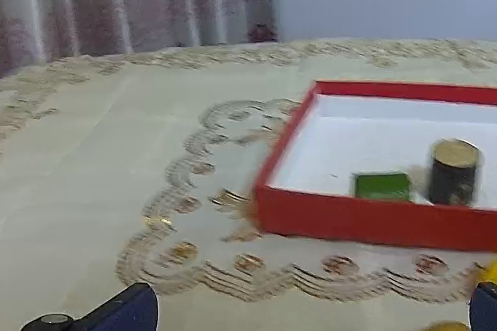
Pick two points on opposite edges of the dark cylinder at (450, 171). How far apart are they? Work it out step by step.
Physical size ≈ 3.1 cm
Endpoints: (429, 169), (476, 175)
Apparent size = √((476 - 429)² + (175 - 169)²) = 47 px
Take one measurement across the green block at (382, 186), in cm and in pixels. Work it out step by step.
Physical size ≈ 3.6 cm
Endpoints: (352, 186), (411, 186)
Apparent size = 411 - 352 = 59 px
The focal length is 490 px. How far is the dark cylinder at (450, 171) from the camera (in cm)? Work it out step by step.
Depth = focal length · physical size / apparent size = 490 · 3.1 / 47 = 32.3 cm
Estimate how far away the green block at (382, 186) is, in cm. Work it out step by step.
Depth = focal length · physical size / apparent size = 490 · 3.6 / 59 = 29.9 cm
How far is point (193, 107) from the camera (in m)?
0.498
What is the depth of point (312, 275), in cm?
27.3
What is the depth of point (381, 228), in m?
0.285
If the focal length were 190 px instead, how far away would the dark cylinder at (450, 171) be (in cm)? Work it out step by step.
Depth = focal length · physical size / apparent size = 190 · 3.1 / 47 = 12.5 cm
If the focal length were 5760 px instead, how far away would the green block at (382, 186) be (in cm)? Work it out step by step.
Depth = focal length · physical size / apparent size = 5760 · 3.6 / 59 = 351.5 cm
